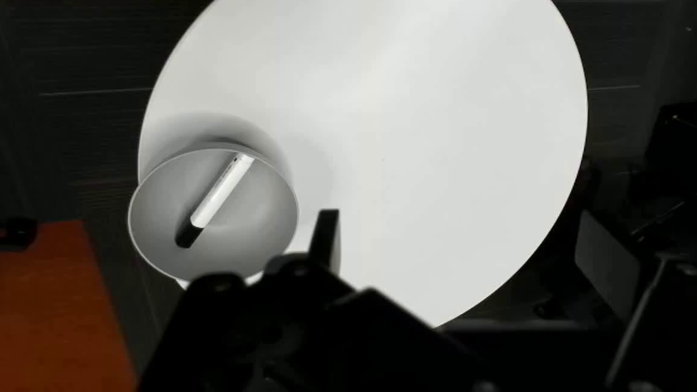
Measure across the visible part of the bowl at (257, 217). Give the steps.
Actual size ≈ 17.1 cm
Edges: (128, 219), (297, 204)
Size in the image = sqrt((297 - 128)^2 + (219 - 204)^2) = 170 px
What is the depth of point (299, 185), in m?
0.559
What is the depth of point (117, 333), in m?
1.460
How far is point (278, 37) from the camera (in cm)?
46.4
